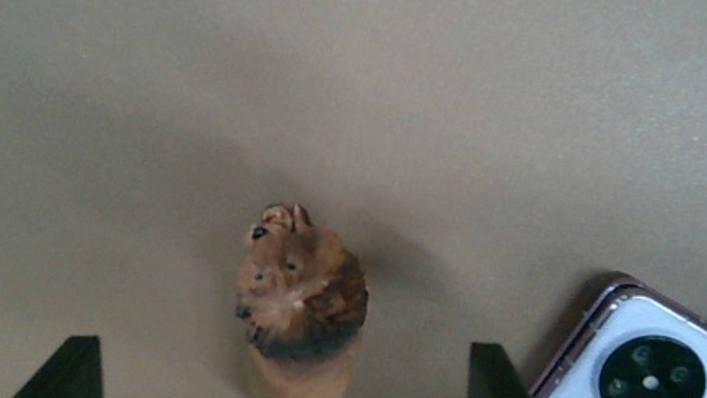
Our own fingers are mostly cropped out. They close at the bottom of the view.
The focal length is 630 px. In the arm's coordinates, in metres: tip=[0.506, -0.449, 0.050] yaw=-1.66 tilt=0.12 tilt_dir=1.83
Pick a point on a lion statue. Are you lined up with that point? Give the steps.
Lion statue: at (295, 374)
Going straight down, the gripper lands at: (286, 383)
Error right in the image ≈ 0.004 m
Error up in the image ≈ 0.005 m
Image right, in the arm's axes = (cos(yaw), sin(yaw)) = (cos(-1.66), sin(-1.66)) = (-0.089, -0.996)
Image up, in the arm's axes = (-sin(yaw), cos(yaw)) = (0.996, -0.089)
Move = error right × image right + error up × image up = 0.004 × (-0.089, -0.996) + 0.005 × (0.996, -0.089) = (0.005, -0.004) m
New position = tip + move = (0.506, -0.449) + (0.005, -0.004) = (0.511, -0.453) m
Length of the move = √(0.005² + (-0.004)²) = 0.006 m
Lined up (within 0.02 m)? 0.006 < 0.02, so yes
